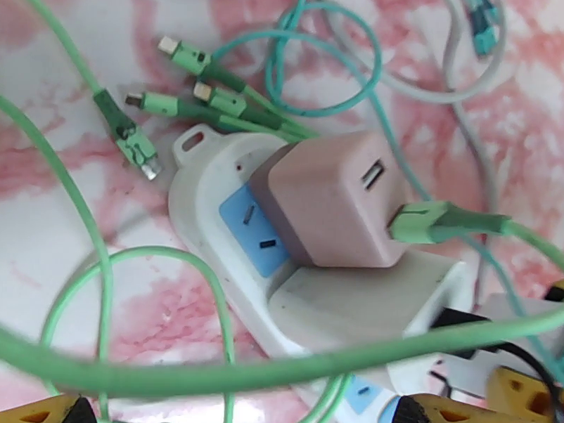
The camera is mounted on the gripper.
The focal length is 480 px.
Q1. If the image were flipped only top to bottom, which side of the pink adapter plug would the white power strip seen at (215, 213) be on, right or left?
A1. Left.

Q2. Suppose a light puff of air blows the white adapter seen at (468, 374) slightly toward the camera's left. Do the white adapter and the white power strip end up closer together or further apart?
A2. Closer together.

Q3. Where would you grab the white adapter, its right or left side, to pull it out toward the nearest side edge of the image?
A3. Right.

